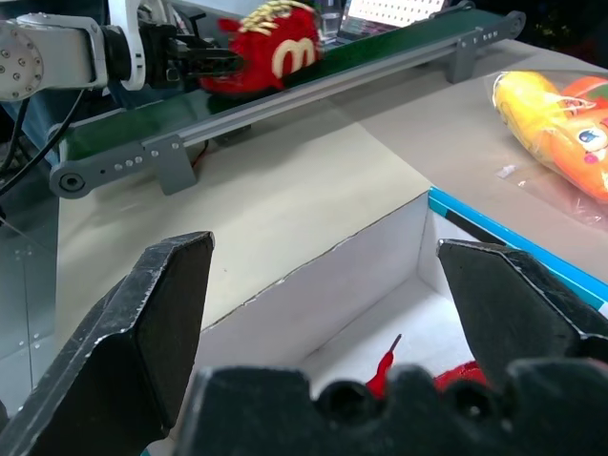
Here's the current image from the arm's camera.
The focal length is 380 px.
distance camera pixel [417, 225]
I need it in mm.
317 mm, roughly.
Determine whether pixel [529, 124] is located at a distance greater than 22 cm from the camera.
yes
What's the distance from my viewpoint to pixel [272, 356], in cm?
It's roughly 29 cm from the lens.
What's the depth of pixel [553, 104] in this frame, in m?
Estimated at 0.36 m.
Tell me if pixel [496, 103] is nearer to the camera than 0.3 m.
no
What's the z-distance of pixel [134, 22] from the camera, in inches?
14 in.
